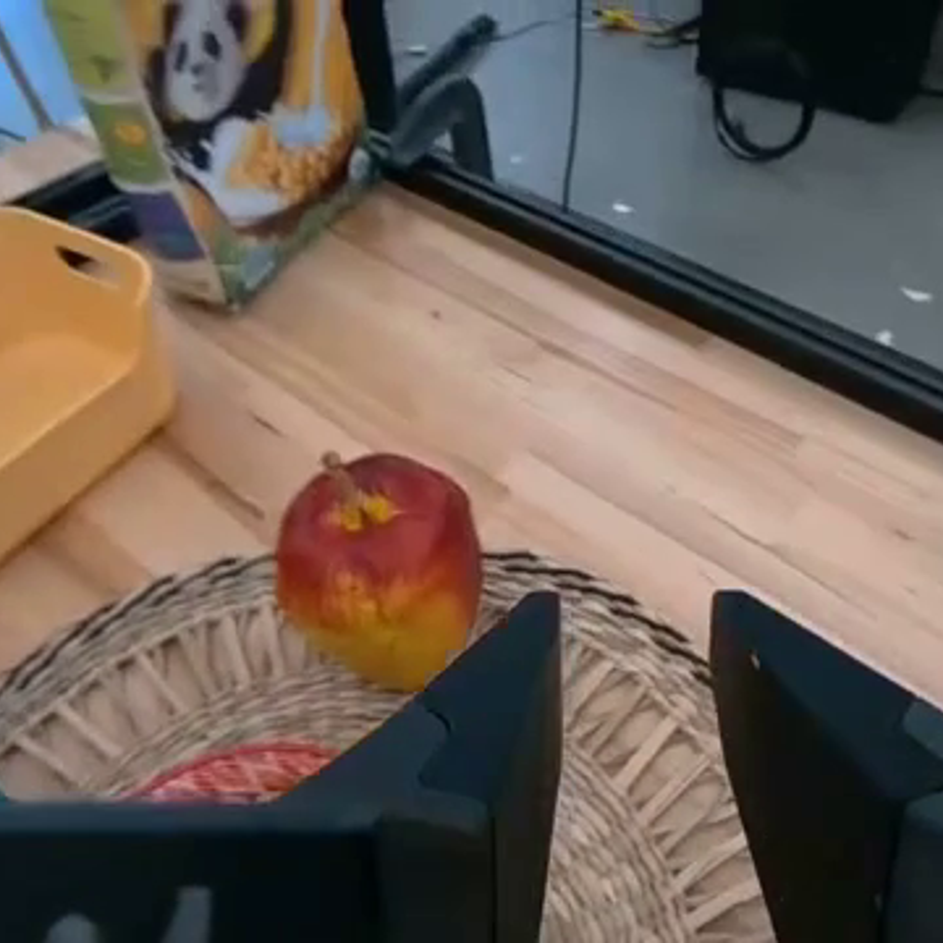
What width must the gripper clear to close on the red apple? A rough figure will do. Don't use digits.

three inches

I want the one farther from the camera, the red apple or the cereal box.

the cereal box

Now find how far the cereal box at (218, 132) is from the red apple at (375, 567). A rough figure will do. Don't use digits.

twelve inches

